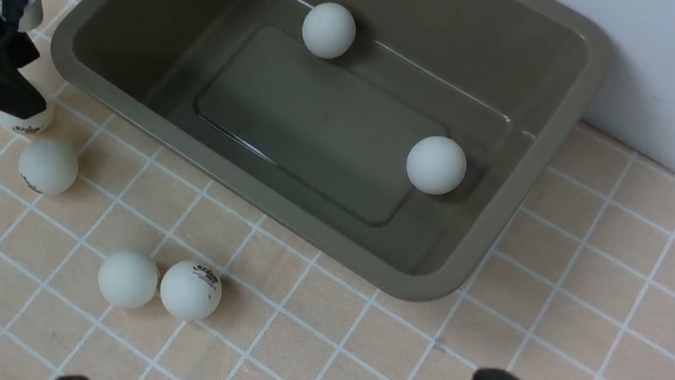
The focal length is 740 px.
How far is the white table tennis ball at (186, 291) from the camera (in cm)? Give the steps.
True span: about 3.9 cm
Edge pixels: (160, 291), (221, 291)
Span in the image = 221 - 160 = 61 px
Depth = focal length * true span / span in the image = 740 * 3.9 / 61 = 47.3 cm
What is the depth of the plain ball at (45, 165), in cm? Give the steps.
True span: about 4.0 cm
Edge pixels: (19, 160), (78, 172)
Span in the image = sqrt((78 - 19)^2 + (172 - 160)^2) = 60 px
Depth = focal length * true span / span in the image = 740 * 4.0 / 60 = 49.3 cm
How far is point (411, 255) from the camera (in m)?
0.520
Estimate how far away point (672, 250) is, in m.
0.516
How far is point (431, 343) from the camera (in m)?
0.494
